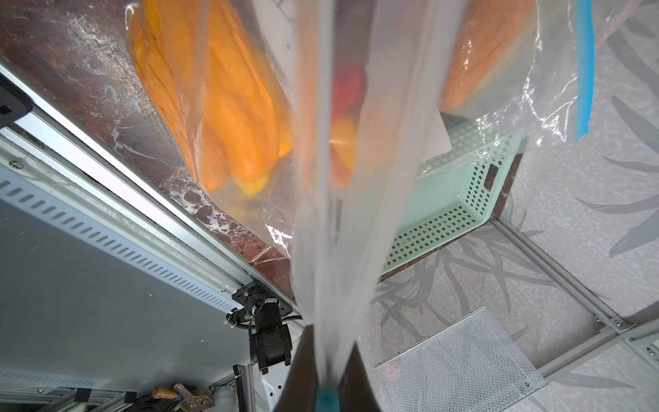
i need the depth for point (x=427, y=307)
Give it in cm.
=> 76.5 cm
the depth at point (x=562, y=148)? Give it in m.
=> 0.541 m
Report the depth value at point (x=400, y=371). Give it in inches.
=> 26.1 in
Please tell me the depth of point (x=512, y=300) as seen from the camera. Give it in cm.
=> 70.3 cm
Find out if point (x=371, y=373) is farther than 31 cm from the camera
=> yes
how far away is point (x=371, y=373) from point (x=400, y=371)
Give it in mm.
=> 91 mm
